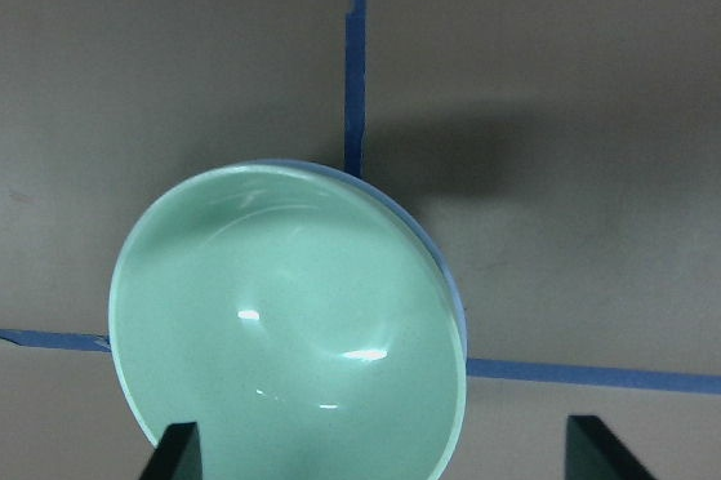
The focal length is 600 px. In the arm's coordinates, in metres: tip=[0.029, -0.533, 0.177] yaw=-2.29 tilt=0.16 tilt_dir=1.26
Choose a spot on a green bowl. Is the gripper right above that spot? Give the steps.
Green bowl: pixel (292, 346)
Where the gripper would land: (397, 291)
Gap right in the image ≈ -0.053 m
Gap up in the image ≈ -0.030 m
Image right, in the arm's axes = (cos(yaw), sin(yaw)) = (cos(-2.29), sin(-2.29)) = (-0.659, -0.752)
Image up, in the arm's axes = (-sin(yaw), cos(yaw)) = (0.752, -0.659)
Move = gap right × image right + gap up × image up = -0.053 × (-0.659, -0.752) + (-0.030) × (0.752, -0.659) = (0.012, 0.060) m
Goal = tip + move = (0.029, -0.533) + (0.012, 0.060) = (0.041, -0.473) m
Distance to move = √(0.012² + 0.060²) = 0.061 m
Lined up (within 0.02 m)? 0.061 ≥ 0.02, so no
